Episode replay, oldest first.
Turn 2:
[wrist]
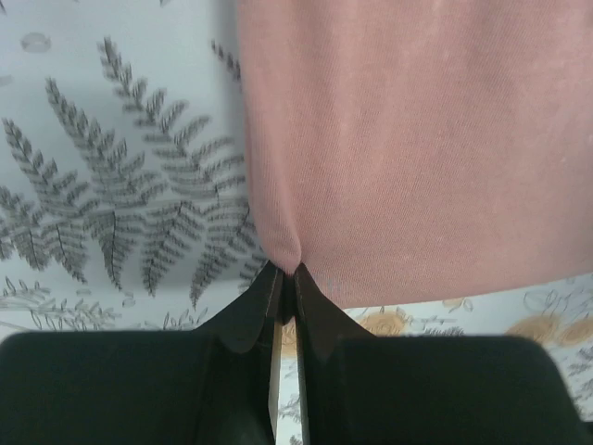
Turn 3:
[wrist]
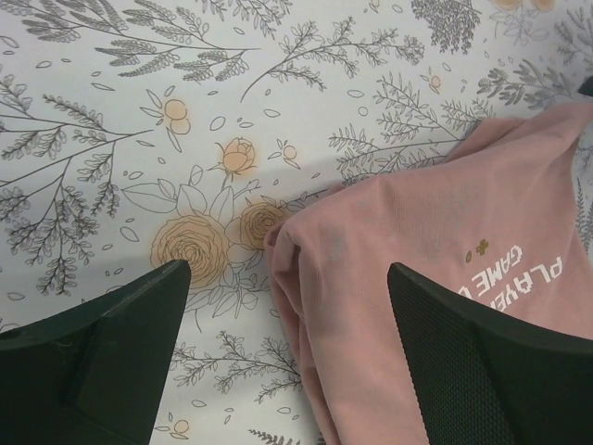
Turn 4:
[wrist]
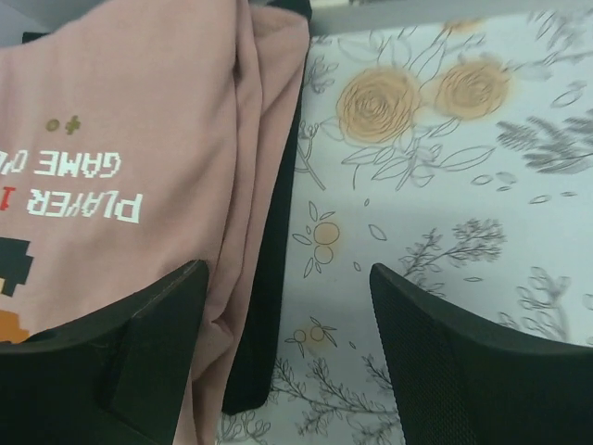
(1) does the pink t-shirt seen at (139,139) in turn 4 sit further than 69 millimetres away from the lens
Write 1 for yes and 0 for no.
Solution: 1
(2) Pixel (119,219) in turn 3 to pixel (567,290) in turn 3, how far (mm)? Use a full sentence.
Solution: A straight line from pixel (119,219) in turn 3 to pixel (567,290) in turn 3 would be 295 millimetres long.
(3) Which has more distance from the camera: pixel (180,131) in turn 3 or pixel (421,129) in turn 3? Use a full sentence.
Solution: Of the pair pixel (421,129) in turn 3 and pixel (180,131) in turn 3, the one farther out is pixel (421,129) in turn 3.
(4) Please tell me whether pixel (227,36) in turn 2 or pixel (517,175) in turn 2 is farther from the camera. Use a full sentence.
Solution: Depth comparison of pixel (227,36) in turn 2 and pixel (517,175) in turn 2: the farther is pixel (517,175) in turn 2.
